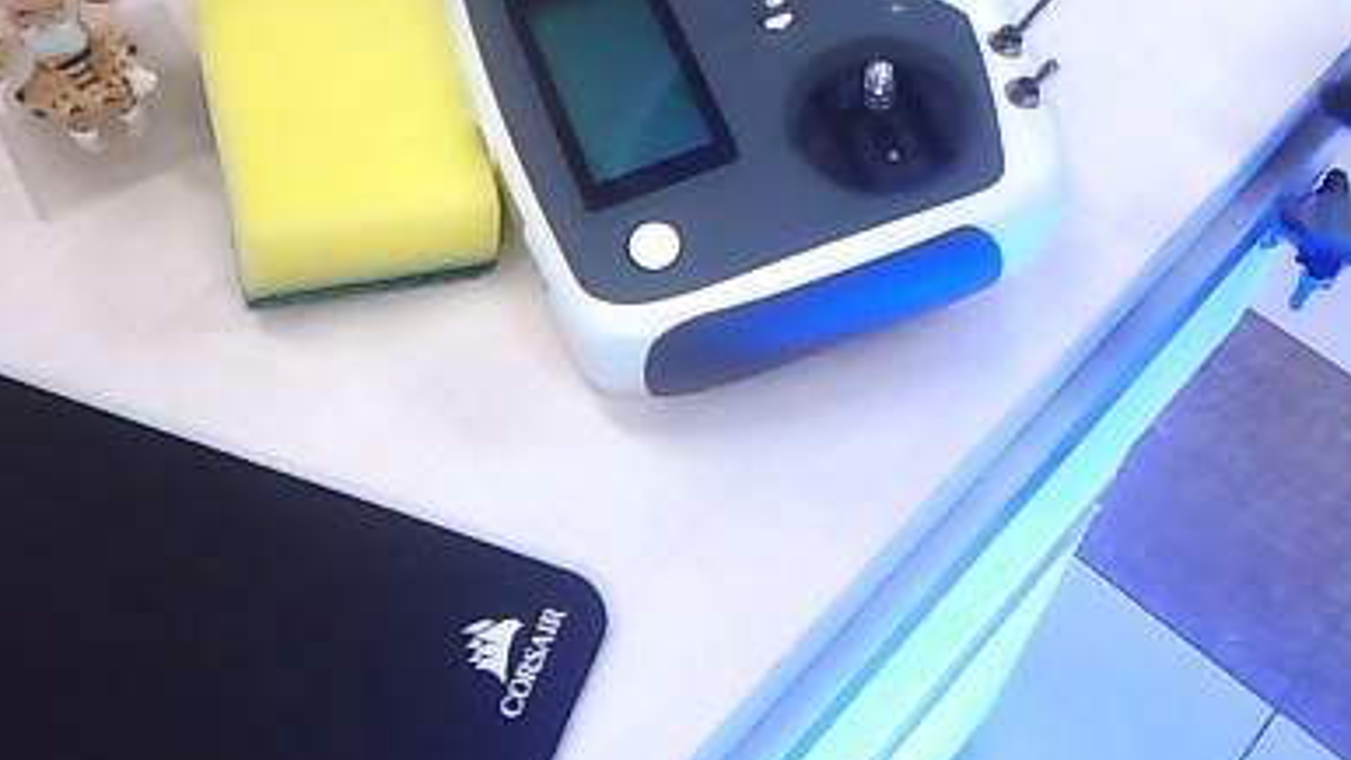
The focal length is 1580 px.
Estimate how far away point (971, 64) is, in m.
0.44
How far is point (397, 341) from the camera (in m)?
0.45
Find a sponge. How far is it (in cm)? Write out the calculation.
Pixel: (348, 134)
Opposite edges: (219, 145), (467, 99)
Apparent size = sqrt((467 - 219)**2 + (145 - 99)**2) = 252 px
True size ~ 6.8 cm
Depth = focal length * true size / apparent size = 1580 * 6.8 / 252 = 42.6 cm
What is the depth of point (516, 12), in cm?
46.1
